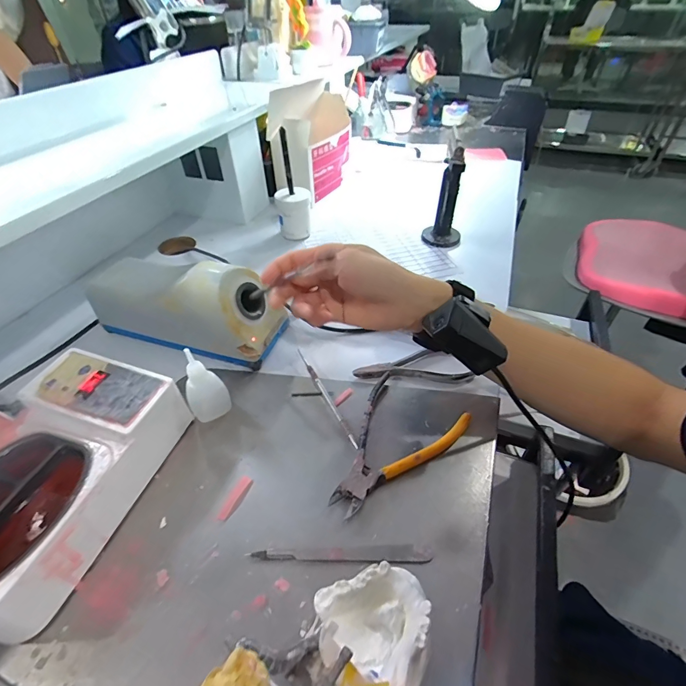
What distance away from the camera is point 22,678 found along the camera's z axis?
0.758 ft

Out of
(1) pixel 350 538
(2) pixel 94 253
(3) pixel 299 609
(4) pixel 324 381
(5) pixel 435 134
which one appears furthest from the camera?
(5) pixel 435 134

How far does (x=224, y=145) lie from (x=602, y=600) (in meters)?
1.44

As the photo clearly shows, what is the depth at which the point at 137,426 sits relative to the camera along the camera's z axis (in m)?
0.30

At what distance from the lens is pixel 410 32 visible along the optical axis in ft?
6.05

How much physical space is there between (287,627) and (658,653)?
1.564 feet

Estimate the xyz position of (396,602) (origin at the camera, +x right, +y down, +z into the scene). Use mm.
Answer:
(32, 157, 227)

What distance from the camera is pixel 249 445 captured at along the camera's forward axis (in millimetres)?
348

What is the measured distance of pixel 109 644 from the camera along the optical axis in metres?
0.24

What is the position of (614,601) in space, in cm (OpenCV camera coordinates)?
(75.0, 71.3, 103.7)

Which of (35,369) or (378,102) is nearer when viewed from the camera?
(35,369)

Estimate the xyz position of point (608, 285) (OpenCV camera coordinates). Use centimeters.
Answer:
(71.2, -15.5, 100.8)

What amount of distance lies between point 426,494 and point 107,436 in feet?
0.84

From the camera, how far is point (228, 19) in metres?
0.93

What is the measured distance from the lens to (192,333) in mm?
410

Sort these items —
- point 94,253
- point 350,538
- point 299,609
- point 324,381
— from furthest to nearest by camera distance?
point 94,253 > point 324,381 > point 350,538 > point 299,609

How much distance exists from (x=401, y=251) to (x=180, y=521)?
1.550ft

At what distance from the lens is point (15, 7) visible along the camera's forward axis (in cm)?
116.8

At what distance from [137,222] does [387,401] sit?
22.96 inches

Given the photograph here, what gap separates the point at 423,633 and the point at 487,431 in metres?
0.19

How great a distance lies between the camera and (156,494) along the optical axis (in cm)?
31.4

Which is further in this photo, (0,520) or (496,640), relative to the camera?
(496,640)

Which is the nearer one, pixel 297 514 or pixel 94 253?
pixel 297 514
